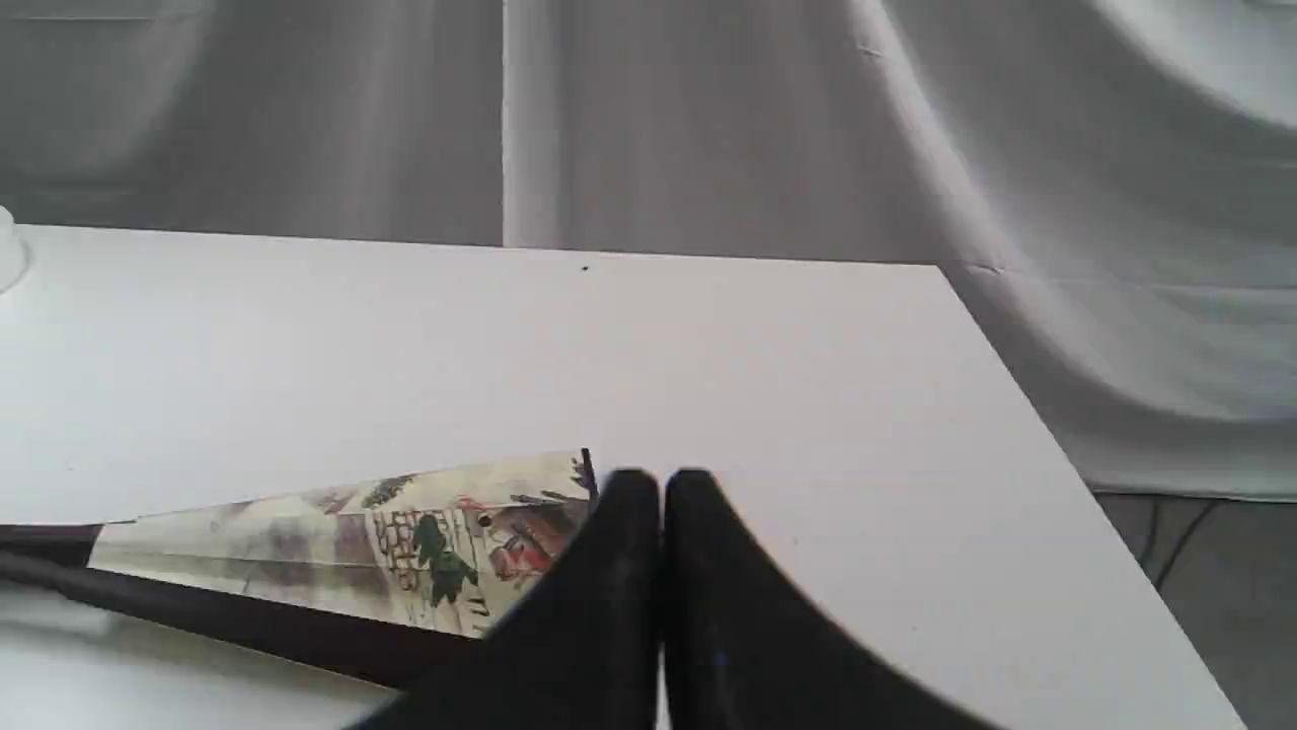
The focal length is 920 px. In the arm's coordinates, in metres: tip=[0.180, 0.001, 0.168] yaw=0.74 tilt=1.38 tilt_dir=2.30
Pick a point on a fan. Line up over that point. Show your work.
Fan: pixel (346, 548)
Spot straight below the gripper: below the picture
Offset right in the picture ~ -0.113 m
Offset up in the picture ~ 0.182 m
Picture right, in the arm's axes = (cos(yaw), sin(yaw)) = (cos(0.74), sin(0.74)) = (0.738, 0.674)
Picture up, in the arm's axes = (-sin(yaw), cos(yaw)) = (-0.674, 0.738)
Move = offset right * picture right + offset up * picture up = -0.113 * (0.738, 0.674) + 0.182 * (-0.674, 0.738) = (-0.206, 0.058) m
Target = tip + move = (0.180, 0.001) + (-0.206, 0.058) = (-0.026, 0.059) m
Distance to move = sqrt((-0.206)**2 + 0.058**2) = 0.214 m
Already lined up (within 0.02 m)? 0.214 >= 0.02, so no
